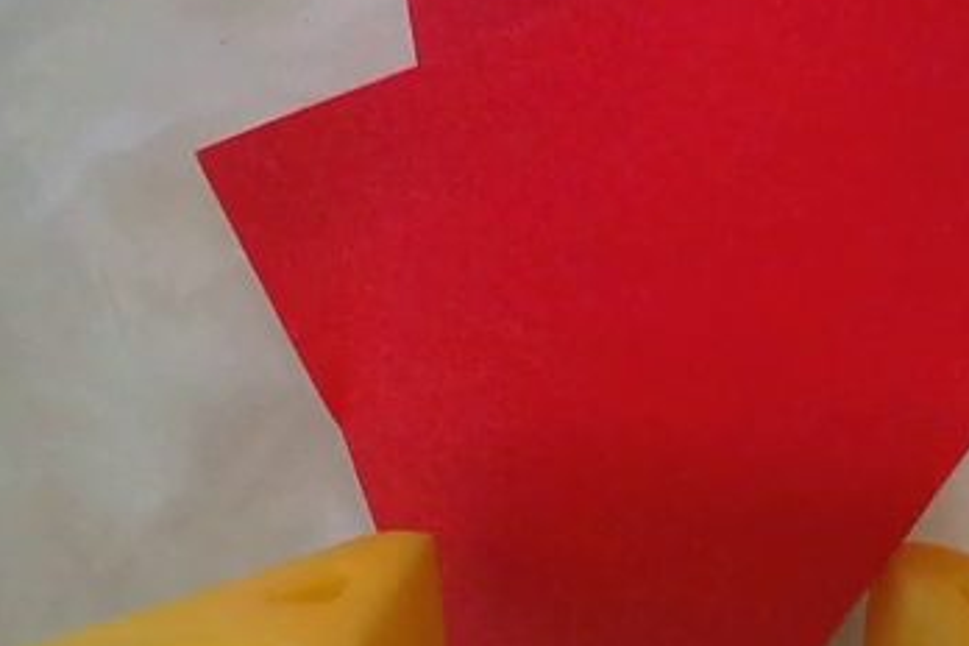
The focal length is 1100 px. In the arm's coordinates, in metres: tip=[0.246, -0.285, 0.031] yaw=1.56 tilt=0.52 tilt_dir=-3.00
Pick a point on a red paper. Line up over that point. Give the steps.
Red paper: pixel (661, 288)
Going straight down, the gripper lands at: (669, 539)
Gap right in the picture: about -0.001 m
Gap up in the picture: about 0.025 m
Picture right, in the arm's axes = (cos(yaw), sin(yaw)) = (cos(1.56), sin(1.56)) = (0.011, 1.000)
Picture up, in the arm's axes = (-sin(yaw), cos(yaw)) = (-1.000, 0.011)
Move = gap right * picture right + gap up * picture up = -0.001 * (0.011, 1.000) + 0.025 * (-1.000, 0.011) = (-0.025, -0.001) m
Target = tip + move = (0.246, -0.285) + (-0.025, -0.001) = (0.221, -0.286) m
Length of the move = sqrt((-0.025)^2 + (-0.001)^2) = 0.025 m
Lined up before moving (within 0.02 m)? 0.025 >= 0.02, so no
